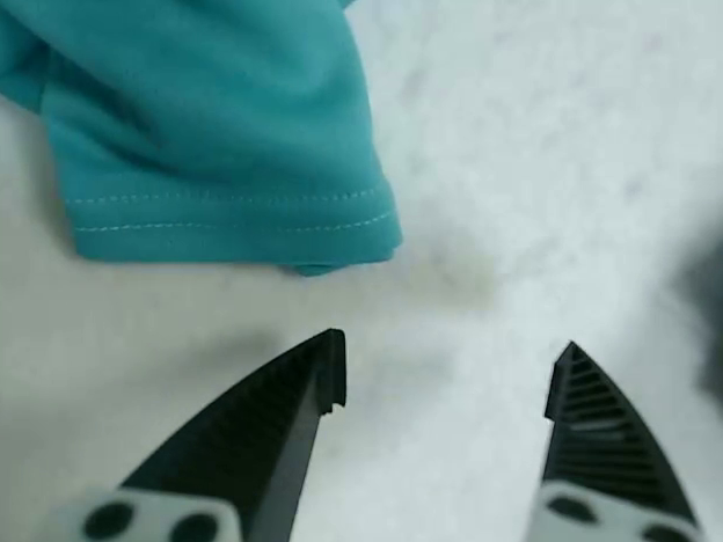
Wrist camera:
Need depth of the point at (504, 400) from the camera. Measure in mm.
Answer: Around 146 millimeters.
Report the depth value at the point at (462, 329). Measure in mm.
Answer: Around 144 millimeters.
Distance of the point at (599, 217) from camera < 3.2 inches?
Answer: No.
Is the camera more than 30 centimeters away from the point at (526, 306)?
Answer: No.
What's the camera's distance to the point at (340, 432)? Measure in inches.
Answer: Around 6 inches.
